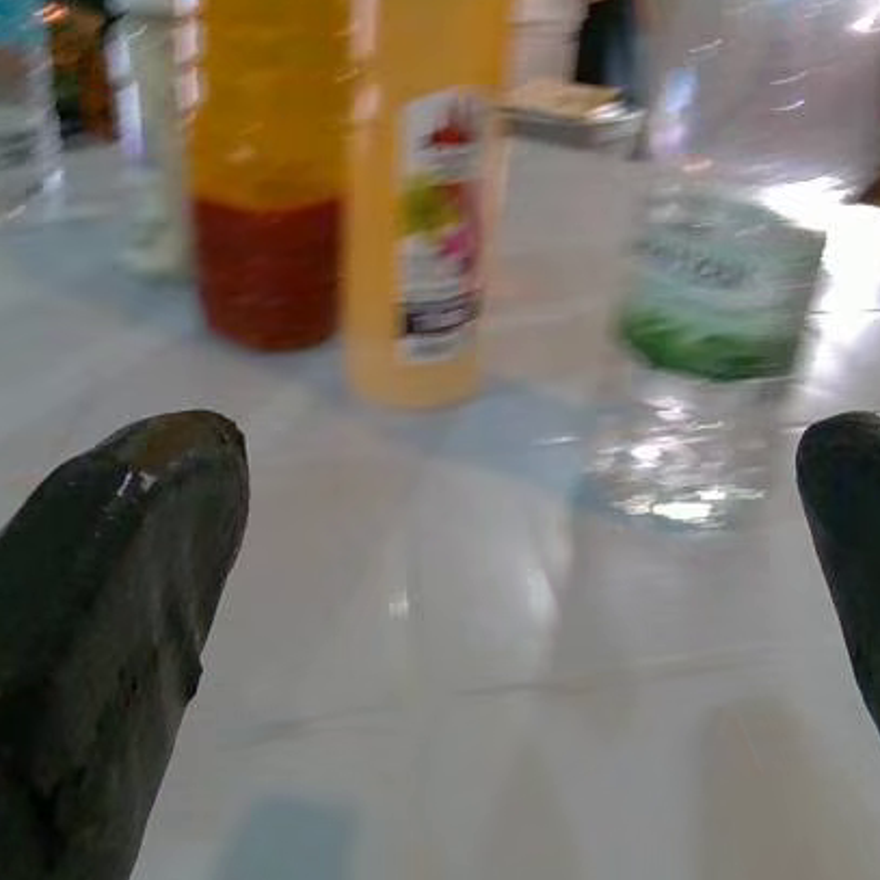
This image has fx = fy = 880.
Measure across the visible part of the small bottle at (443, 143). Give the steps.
Physical size ≈ 4.8 cm
Opposite edges: (353, 136), (499, 148)
Size in pixels = sqrt((499 - 353)^2 + (148 - 136)^2) = 146 px
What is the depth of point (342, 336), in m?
0.365
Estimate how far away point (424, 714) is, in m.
0.192
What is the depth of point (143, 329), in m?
0.363
